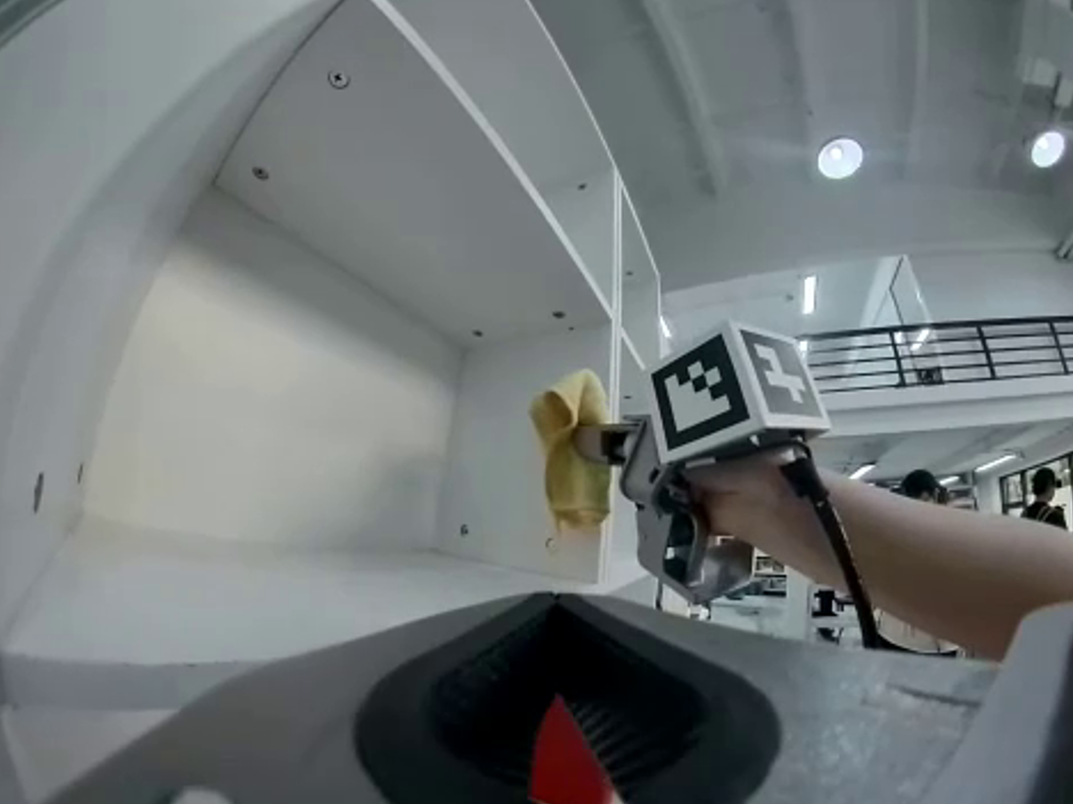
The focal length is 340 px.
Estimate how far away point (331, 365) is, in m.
0.336
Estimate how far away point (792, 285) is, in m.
3.825
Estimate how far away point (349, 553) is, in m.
0.324
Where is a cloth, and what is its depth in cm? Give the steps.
Position in the image: (567, 452)
Edges: (564, 376), (586, 533)
Apparent size = √((586 − 564)² + (533 − 376)²) = 159 px
True size ≈ 15.4 cm
Distance = focal length × true size ÷ apparent size = 340 × 15.4 ÷ 159 = 32.9 cm
